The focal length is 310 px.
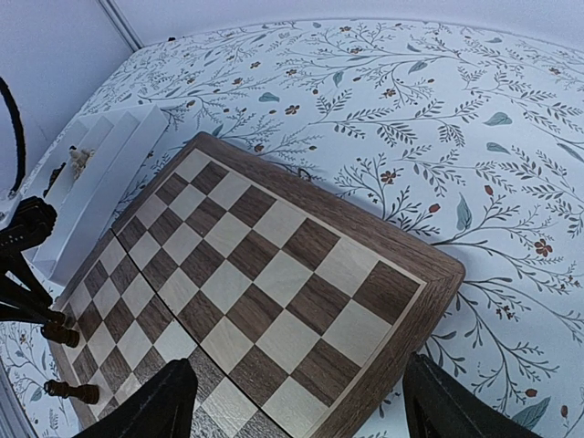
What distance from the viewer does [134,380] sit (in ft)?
0.627

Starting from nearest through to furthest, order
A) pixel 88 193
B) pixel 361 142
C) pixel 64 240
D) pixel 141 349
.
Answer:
pixel 141 349, pixel 361 142, pixel 64 240, pixel 88 193

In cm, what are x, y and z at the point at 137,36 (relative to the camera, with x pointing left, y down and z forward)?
(43.4, -50.3, 68.9)

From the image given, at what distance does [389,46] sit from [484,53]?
0.123 m

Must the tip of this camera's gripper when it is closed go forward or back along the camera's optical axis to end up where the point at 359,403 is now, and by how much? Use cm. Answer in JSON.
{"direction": "forward", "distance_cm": 5.4}

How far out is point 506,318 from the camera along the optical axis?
6.46 inches

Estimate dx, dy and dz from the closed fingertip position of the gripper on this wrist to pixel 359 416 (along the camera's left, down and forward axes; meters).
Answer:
(-0.035, 0.056, 0.050)

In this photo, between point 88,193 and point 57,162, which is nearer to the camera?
point 88,193

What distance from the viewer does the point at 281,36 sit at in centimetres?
44.3

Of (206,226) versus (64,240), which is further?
(64,240)

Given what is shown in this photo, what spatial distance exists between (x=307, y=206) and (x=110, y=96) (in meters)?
0.585

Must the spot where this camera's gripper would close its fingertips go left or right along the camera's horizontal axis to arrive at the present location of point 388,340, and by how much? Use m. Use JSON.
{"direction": "right", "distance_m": 0.052}

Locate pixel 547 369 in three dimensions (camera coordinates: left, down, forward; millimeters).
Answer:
(-162, 97, 136)

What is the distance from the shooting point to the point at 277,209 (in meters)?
0.233

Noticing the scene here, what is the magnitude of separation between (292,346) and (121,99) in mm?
580

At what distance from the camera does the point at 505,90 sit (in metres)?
0.257

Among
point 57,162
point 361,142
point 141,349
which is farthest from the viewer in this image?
point 57,162

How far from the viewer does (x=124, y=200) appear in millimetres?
343

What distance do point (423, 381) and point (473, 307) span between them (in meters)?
0.128

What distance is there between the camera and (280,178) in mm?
249

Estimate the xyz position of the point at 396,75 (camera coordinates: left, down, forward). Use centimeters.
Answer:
(-11.6, -15.9, 31.3)

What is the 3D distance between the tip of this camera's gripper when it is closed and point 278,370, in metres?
0.087

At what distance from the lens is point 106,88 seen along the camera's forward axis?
61.2 centimetres

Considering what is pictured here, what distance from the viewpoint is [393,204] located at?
0.233 meters

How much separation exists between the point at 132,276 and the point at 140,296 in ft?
0.076

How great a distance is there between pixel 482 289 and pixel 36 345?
469mm

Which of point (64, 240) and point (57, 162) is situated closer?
point (64, 240)
